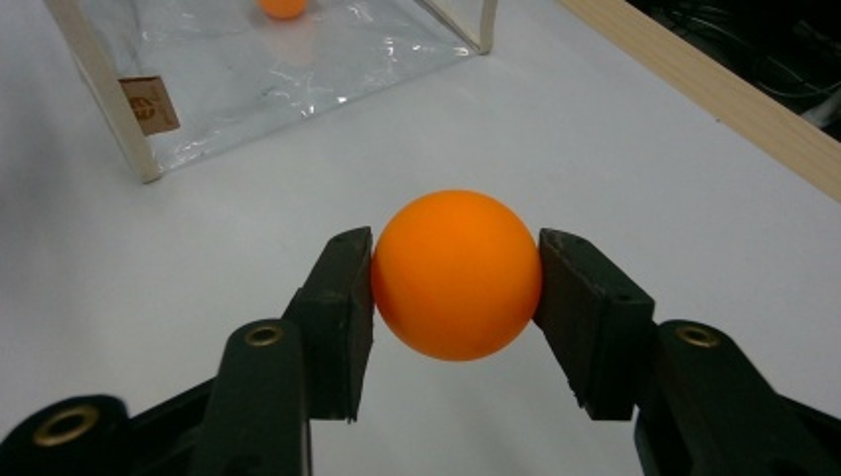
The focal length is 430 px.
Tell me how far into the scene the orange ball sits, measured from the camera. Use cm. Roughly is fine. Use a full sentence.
The range from the camera to the orange ball is 8 centimetres.
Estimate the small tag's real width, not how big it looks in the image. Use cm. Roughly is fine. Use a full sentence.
The width across the small tag works out to 2 centimetres.
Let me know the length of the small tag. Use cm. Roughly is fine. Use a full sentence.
The object referred to as the small tag is roughly 3 centimetres long.
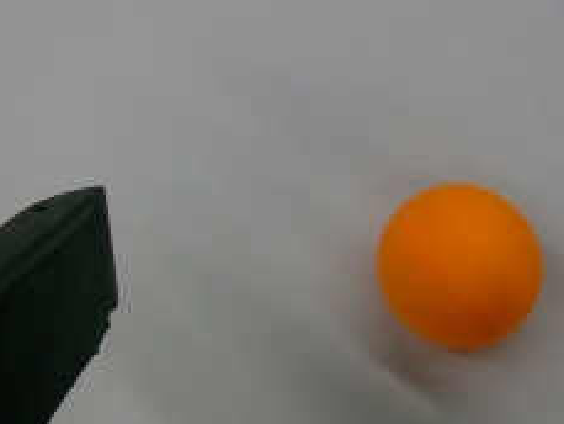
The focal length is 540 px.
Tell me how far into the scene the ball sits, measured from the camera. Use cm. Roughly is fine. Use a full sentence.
The range from the camera to the ball is 12 centimetres.
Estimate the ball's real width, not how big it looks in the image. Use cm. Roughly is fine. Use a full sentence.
The width across the ball works out to 4 centimetres.
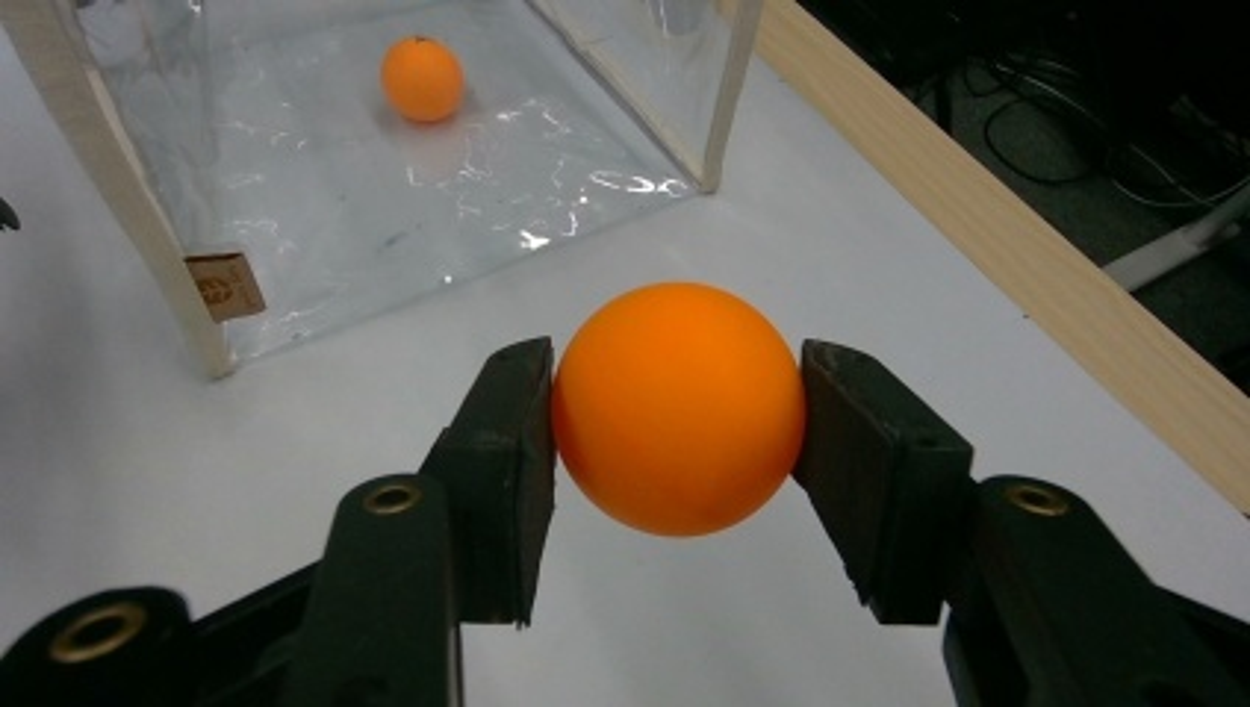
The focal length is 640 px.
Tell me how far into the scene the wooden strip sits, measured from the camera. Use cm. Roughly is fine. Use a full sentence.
The range from the camera to the wooden strip is 39 centimetres.
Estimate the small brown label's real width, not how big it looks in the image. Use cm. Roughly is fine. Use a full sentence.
The width across the small brown label works out to 2 centimetres.
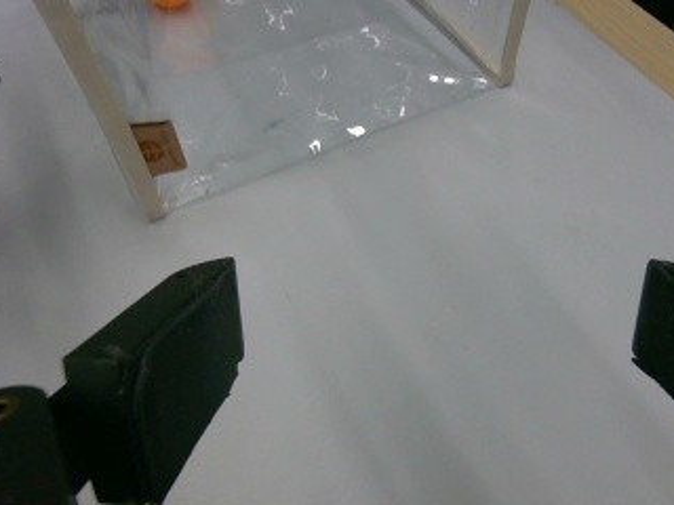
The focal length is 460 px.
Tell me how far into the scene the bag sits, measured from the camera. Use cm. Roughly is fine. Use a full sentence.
The range from the camera to the bag is 31 centimetres.
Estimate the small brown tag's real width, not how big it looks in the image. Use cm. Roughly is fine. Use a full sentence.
The width across the small brown tag works out to 2 centimetres.
